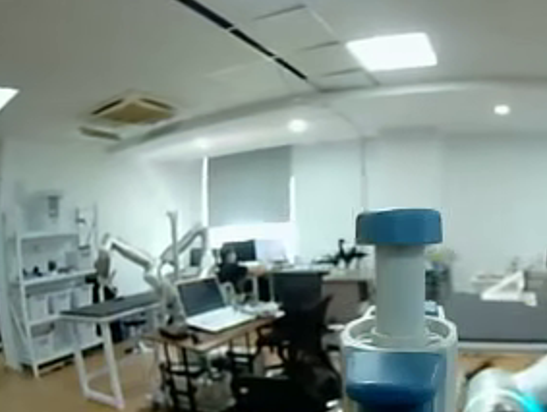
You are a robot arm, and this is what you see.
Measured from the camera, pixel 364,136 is 5.3 meters away.
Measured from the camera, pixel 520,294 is 2.3 meters away.
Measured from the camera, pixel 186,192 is 6.4 meters away.
